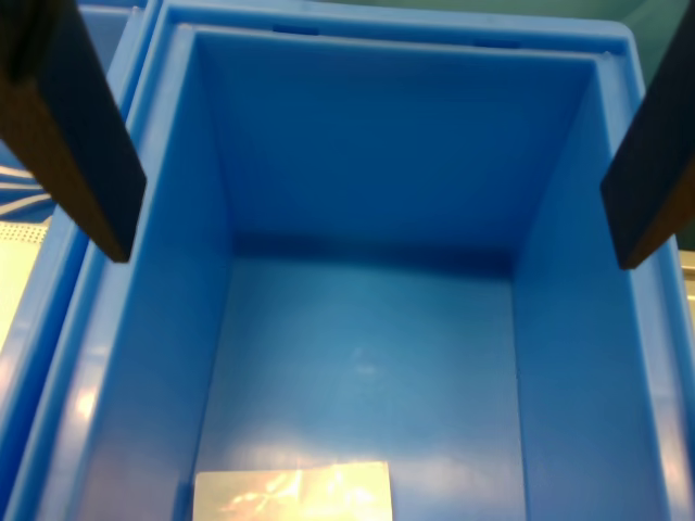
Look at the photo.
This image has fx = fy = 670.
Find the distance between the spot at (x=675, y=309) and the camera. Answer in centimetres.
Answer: Estimated at 17 cm.
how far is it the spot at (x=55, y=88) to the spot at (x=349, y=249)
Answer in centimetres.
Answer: Best guess: 24 cm.
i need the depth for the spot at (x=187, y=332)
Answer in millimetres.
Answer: Somewhere near 237 mm.
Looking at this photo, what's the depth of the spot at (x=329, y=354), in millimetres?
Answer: Close to 292 mm.
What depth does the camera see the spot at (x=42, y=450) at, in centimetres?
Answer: I'd say 15 cm.
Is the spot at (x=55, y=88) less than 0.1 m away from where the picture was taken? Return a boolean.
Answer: True
